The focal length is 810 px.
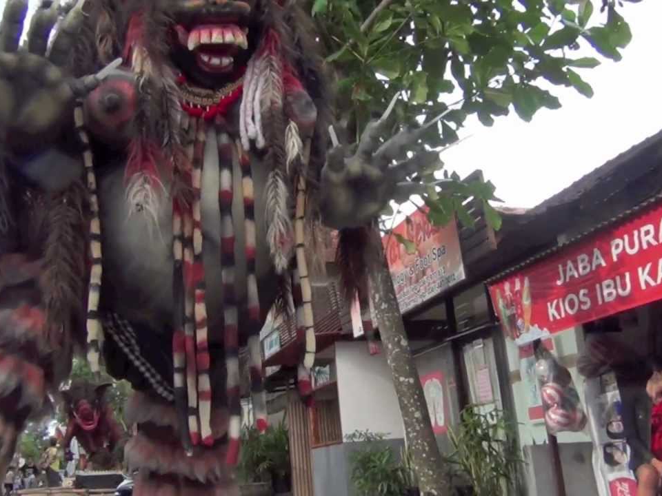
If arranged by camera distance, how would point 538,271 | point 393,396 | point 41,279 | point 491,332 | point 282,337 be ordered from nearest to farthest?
point 41,279
point 282,337
point 538,271
point 491,332
point 393,396

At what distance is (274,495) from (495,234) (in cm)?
797

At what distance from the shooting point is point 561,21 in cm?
341

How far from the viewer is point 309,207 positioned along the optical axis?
1.99 m

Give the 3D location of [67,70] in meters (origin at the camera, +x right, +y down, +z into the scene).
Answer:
(-0.58, -0.39, 1.76)

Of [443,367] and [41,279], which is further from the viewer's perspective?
[443,367]

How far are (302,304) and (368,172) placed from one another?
0.36 m

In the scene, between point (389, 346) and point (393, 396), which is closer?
point (389, 346)

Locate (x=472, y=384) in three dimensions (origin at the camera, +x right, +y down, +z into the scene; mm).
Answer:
(1447, 1401, 8351)

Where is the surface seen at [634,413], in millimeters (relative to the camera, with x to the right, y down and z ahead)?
(2072, 1135, 5639)

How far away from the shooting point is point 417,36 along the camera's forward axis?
3.73 metres

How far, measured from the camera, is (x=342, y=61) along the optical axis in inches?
149

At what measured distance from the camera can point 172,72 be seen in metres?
1.89

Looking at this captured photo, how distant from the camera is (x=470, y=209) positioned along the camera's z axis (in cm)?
589

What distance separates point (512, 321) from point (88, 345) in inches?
179

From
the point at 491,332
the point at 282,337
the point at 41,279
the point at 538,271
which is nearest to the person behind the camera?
the point at 41,279

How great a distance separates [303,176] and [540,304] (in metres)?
3.95

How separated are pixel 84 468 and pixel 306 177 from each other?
35.2 ft

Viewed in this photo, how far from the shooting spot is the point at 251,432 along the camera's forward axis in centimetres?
268

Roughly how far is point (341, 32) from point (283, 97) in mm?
1985

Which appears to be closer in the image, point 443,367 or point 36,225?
point 36,225

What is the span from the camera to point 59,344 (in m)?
1.78

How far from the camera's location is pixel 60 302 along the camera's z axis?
1744mm
